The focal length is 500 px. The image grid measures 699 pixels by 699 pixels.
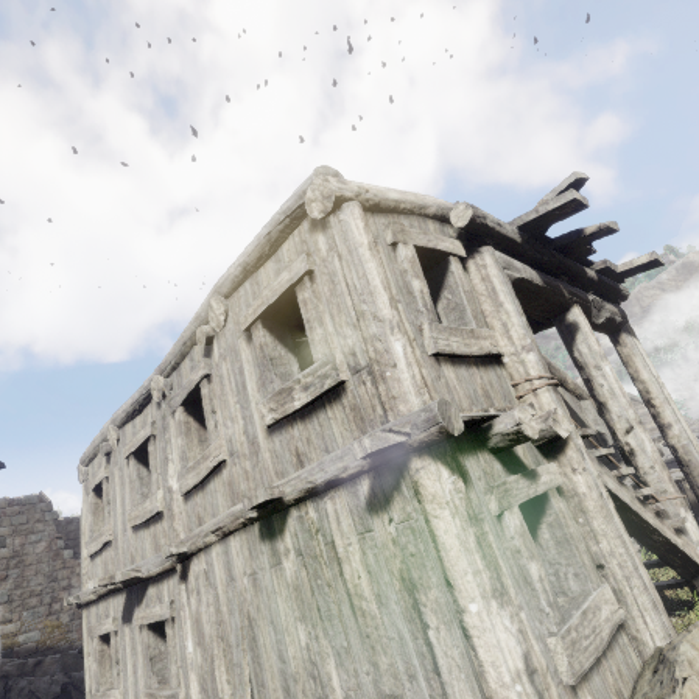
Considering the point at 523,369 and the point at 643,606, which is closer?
the point at 643,606

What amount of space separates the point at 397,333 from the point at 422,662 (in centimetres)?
265

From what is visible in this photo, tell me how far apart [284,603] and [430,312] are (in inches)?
130

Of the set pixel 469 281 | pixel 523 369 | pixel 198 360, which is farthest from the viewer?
pixel 198 360

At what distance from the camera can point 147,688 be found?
7003 millimetres

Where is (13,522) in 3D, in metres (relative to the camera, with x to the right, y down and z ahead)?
(-13.72, 7.06, 19.78)

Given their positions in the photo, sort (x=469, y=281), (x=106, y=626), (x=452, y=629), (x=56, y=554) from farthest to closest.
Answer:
(x=56, y=554) > (x=106, y=626) > (x=469, y=281) > (x=452, y=629)

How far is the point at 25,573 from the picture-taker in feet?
62.9

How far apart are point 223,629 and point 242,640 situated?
1.64 ft

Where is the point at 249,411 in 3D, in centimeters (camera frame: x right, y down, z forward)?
(-116, 74, 578)

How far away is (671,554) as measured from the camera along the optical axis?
5908 mm

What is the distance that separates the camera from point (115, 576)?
24.3 ft

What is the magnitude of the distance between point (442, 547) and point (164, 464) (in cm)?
529

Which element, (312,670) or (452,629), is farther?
(312,670)

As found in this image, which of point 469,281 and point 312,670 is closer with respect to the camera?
point 312,670

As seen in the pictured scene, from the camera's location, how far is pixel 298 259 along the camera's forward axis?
520 centimetres

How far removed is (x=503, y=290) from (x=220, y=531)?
4443 mm

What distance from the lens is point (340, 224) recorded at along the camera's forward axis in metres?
4.89

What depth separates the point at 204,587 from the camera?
6.03 metres

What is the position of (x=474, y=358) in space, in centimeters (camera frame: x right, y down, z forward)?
(132, 11, 529)

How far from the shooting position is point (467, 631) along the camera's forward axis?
3349 millimetres

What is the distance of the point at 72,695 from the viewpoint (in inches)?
511

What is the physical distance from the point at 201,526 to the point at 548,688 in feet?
14.6
